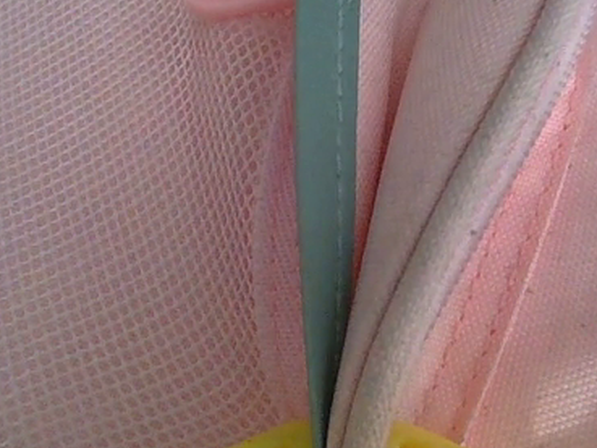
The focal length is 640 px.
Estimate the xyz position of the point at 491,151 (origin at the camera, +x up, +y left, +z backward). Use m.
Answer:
(0.010, -0.026, -0.085)

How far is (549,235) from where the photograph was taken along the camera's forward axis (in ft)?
0.383

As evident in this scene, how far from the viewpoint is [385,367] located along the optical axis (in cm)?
7.9

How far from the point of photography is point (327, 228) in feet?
0.309

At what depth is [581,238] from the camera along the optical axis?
11.7 centimetres

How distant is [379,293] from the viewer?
0.085m

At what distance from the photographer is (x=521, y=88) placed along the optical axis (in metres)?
0.087

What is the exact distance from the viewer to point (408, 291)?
0.267 feet

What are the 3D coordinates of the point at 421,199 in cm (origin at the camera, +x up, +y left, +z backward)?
(0.3, -1.7, -8.7)

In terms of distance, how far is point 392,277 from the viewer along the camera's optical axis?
8.5 centimetres

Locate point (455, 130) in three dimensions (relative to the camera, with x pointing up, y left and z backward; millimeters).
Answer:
(13, -22, -90)

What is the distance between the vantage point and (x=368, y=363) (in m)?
0.080
